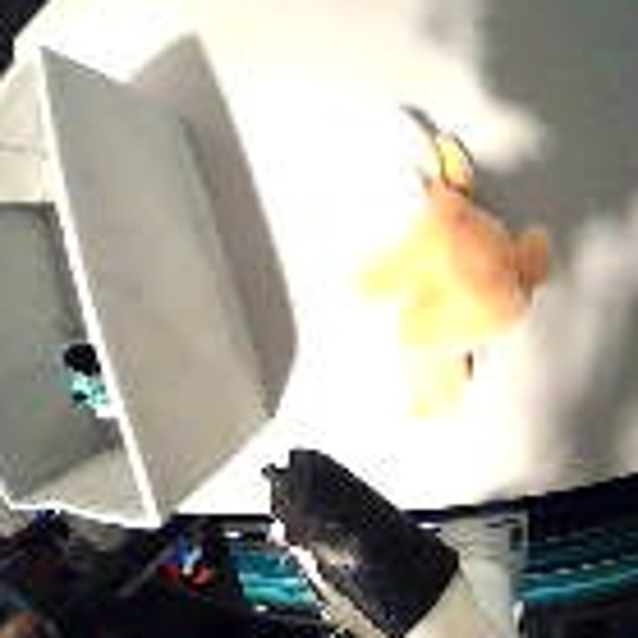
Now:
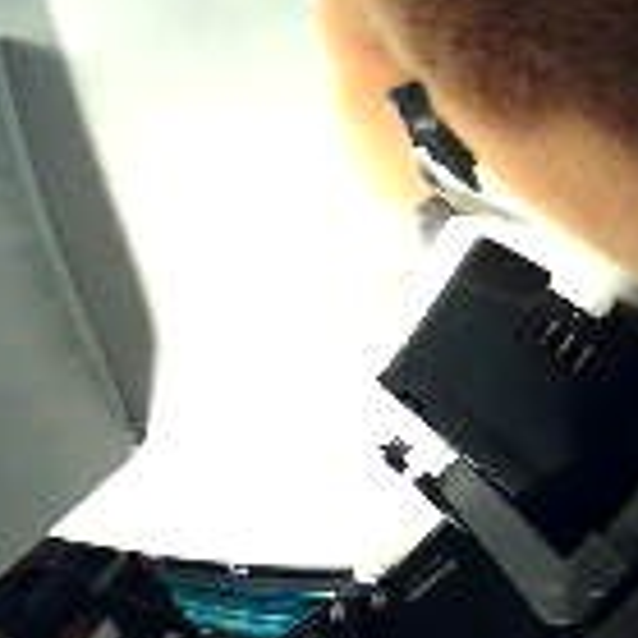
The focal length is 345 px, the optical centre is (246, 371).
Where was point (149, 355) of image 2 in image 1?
[289, 360]
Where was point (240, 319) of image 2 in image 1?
[356, 341]
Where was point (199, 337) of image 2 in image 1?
[327, 350]
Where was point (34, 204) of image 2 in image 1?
[219, 253]
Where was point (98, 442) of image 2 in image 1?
[253, 413]
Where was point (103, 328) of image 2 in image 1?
[256, 340]
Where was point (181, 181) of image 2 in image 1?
[328, 258]
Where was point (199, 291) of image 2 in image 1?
[332, 323]
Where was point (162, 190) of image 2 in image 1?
[315, 261]
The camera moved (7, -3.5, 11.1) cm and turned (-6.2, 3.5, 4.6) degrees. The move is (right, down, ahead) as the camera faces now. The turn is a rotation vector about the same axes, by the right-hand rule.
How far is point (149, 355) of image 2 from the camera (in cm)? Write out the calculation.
Match in image 1: (289, 360)
Lens distortion: small
With the camera's turn undone = (289, 360) rotated by (6.2, -3.5, -4.6) degrees = (266, 320)
Parallax in x = 266 − 149 = 117 px
Pixels from centre = 266 − 246 = 20 px
Depth = (focal length × move right − pixels from centre × move ahead) ÷ parallax = (345 × 7 − 20 × 11.1) ÷ 117 = (2415 − 222) ÷ 117 = 2193 ÷ 117 = 18.7 cm
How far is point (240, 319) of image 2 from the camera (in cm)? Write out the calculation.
Match in image 1: (356, 341)
Lens distortion: small
With the camera's turn undone = (356, 341) rotated by (6.2, -3.5, -4.6) degrees = (331, 296)
Parallax in x = 331 − 240 = 91 px
Pixels from centre = 331 − 246 = 85 px
Depth = (focal length × move right − pixels from centre × move ahead) ÷ parallax = (345 × 7 − 85 × 11.1) ÷ 91 = (2415 − 943.5) ÷ 91 = 1471.5 ÷ 91 = 16.2 cm
